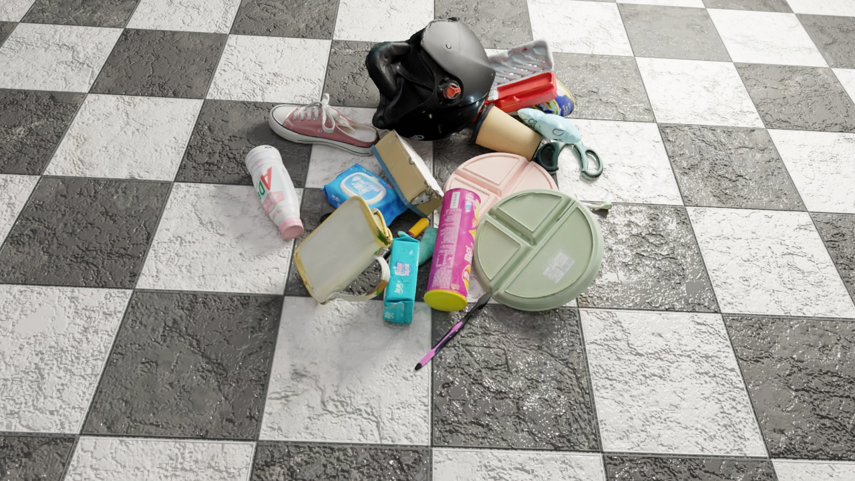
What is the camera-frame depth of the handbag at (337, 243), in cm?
99.7
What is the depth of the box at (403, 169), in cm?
116.1
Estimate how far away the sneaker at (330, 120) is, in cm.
124.7
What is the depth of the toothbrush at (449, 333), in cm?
100.3
